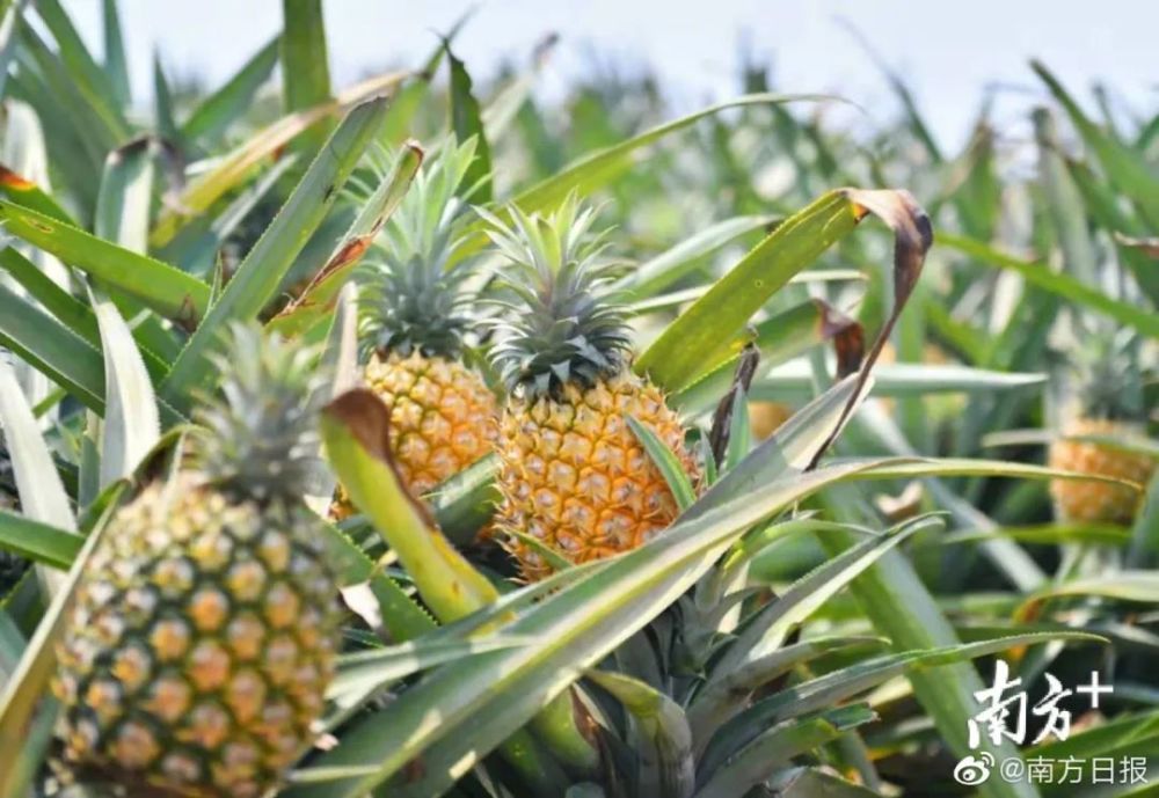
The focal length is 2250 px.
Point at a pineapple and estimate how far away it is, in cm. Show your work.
Position in the image: (571, 401)
Opposite edges: (547, 217), (596, 557)
Span in the image = √((596 − 547)² + (557 − 217)²) = 344 px
Actual span ≈ 21.1 cm
Distance = focal length × actual span / span in the image = 2250 × 21.1 / 344 = 138.0 cm
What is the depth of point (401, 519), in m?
1.165
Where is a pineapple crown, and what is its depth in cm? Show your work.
Position in the image: (421, 263)
Opposite edges: (402, 353), (451, 143)
Span in the image = √((451 − 402)² + (353 − 143)²) = 216 px
Actual span ≈ 14.3 cm
Distance = focal length × actual span / span in the image = 2250 × 14.3 / 216 = 149.0 cm
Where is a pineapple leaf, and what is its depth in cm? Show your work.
Position in the image: (853, 687)
Opposite edges: (714, 736), (1103, 638)
Span in the image = √((1103 − 714)² + (736 − 638)²) = 401 px
Actual span ≈ 24.0 cm
Distance = focal length × actual span / span in the image = 2250 × 24.0 / 401 = 134.7 cm
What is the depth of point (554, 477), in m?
1.355
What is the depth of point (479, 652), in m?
1.160
